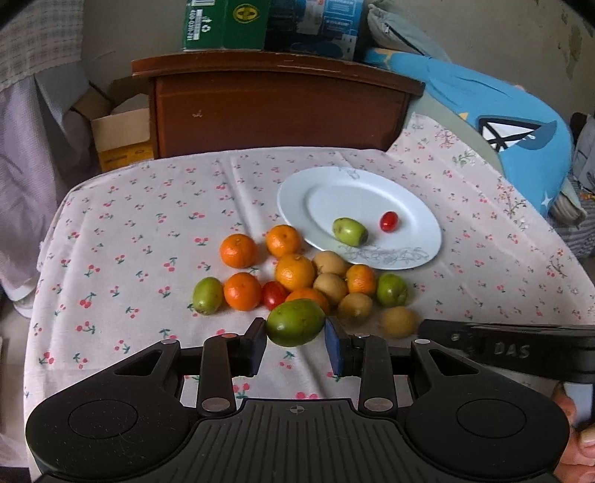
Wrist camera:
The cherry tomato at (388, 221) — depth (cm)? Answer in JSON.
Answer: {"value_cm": 30.0}
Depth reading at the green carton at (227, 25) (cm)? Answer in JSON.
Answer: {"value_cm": 26.3}
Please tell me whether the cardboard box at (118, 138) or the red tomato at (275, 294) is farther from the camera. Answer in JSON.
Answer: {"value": "cardboard box"}
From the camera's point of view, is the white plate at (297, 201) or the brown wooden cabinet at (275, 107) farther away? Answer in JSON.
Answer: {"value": "brown wooden cabinet"}
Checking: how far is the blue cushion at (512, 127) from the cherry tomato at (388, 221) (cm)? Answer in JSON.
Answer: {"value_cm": 25.1}
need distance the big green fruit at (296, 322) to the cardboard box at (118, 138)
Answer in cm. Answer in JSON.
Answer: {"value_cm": 51.2}
